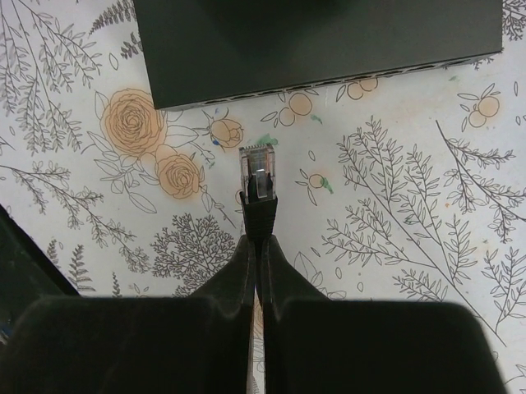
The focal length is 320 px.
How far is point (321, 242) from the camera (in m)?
0.190
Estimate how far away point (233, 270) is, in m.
0.099
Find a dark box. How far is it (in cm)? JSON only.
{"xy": [214, 51], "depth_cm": 15.0}
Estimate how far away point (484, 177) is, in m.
0.169
